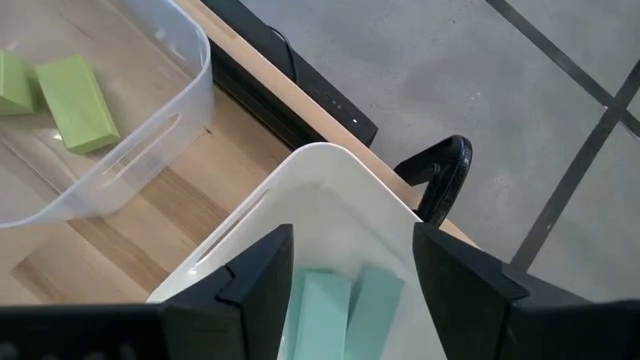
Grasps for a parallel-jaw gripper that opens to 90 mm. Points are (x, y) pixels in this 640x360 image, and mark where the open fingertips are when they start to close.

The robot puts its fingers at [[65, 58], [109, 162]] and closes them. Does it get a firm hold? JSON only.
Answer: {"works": true}

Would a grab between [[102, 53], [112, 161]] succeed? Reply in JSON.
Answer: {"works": false, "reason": "blocked"}

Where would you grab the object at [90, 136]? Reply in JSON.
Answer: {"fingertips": [[57, 149], [122, 87]]}

